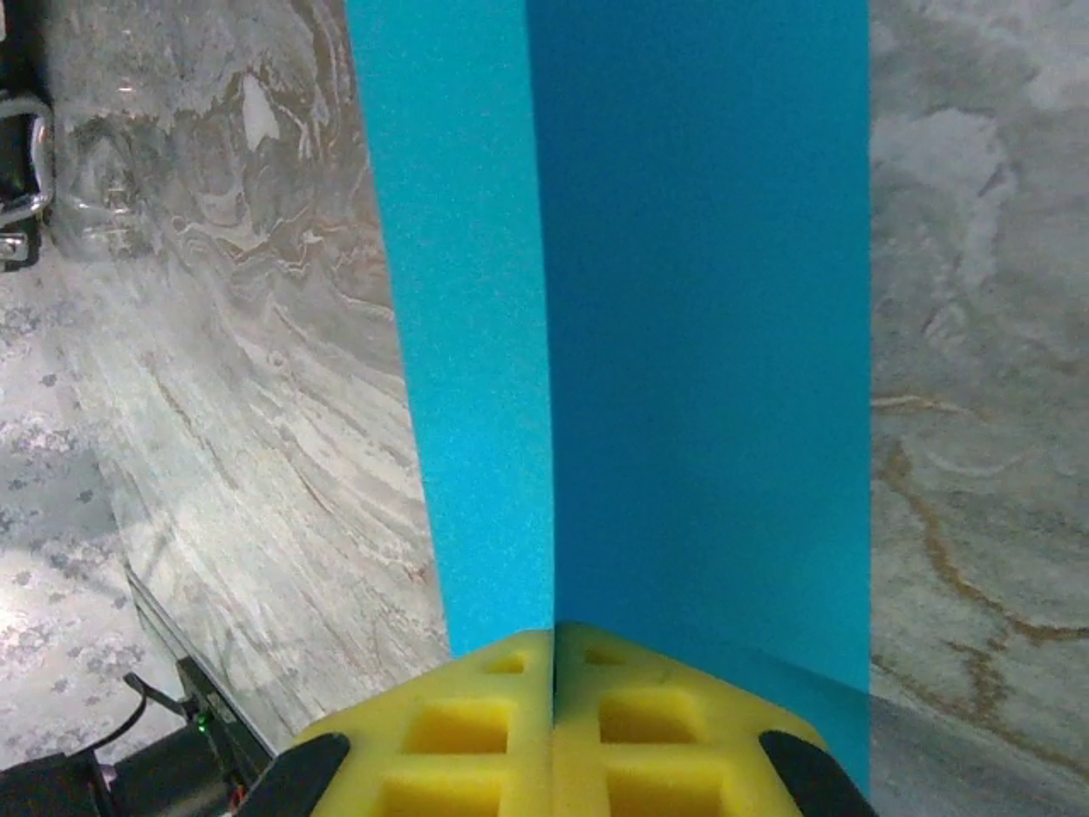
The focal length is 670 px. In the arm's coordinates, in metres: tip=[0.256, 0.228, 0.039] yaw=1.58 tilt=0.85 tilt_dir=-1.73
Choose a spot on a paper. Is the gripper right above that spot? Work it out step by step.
Paper: at (698, 307)
Where the gripper would land: (625, 616)
Offset right in the image ≈ 0.008 m
Offset up in the image ≈ 0.048 m
Image right, in the arm's axes = (cos(yaw), sin(yaw)) = (cos(1.58), sin(1.58)) = (-0.009, 1.000)
Image up, in the arm's axes = (-sin(yaw), cos(yaw)) = (-1.000, -0.009)
Move = offset right * image right + offset up * image up = 0.008 * (-0.009, 1.000) + 0.048 * (-1.000, -0.009) = (-0.048, 0.008) m
New position = tip + move = (0.256, 0.228) + (-0.048, 0.008) = (0.208, 0.236) m
Length of the move = sqrt((-0.048)^2 + 0.008^2) = 0.049 m
Lined up (within 0.02 m)? 0.049 >= 0.02, so no
